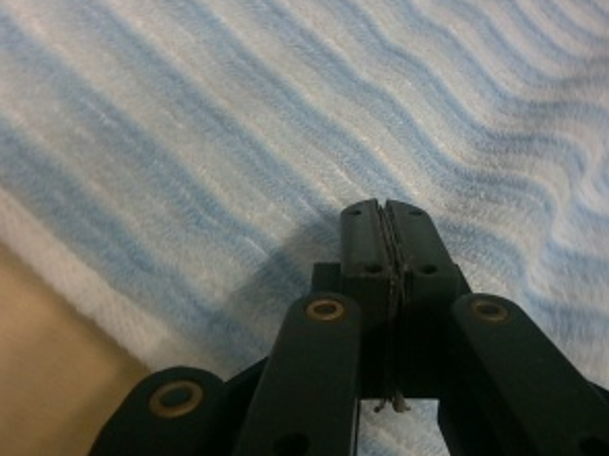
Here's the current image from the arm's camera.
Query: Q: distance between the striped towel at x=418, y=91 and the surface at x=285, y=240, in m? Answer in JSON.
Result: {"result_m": 0.067}
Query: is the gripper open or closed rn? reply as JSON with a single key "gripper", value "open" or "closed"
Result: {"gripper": "closed"}
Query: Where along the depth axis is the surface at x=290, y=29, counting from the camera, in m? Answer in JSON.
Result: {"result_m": 0.134}
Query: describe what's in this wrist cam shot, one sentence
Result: A dark gripper with its jaws together is over a fuzzy blue-and-white striped cloth, with a tan surface showing at the lower left.
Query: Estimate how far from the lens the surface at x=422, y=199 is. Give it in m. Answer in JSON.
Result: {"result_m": 0.129}
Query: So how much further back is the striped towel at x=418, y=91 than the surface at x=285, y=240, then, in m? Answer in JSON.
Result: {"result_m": 0.027}
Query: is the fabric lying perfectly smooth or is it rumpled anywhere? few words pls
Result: rumpled on the right side
